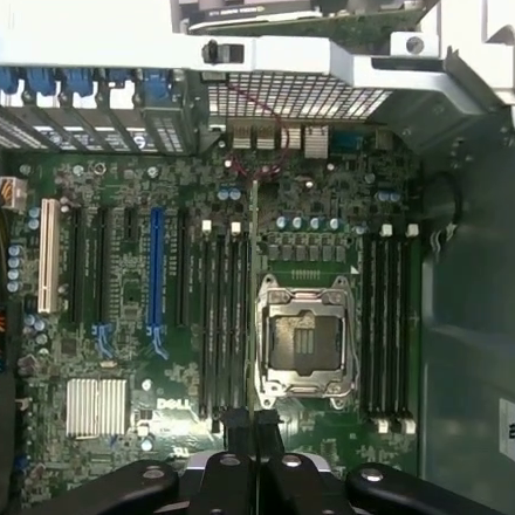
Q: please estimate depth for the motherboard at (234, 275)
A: That's 35.8 centimeters.
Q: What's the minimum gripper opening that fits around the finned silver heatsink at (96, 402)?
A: 4.4 centimeters
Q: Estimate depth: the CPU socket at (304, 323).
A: 35.6 centimeters, roughly.
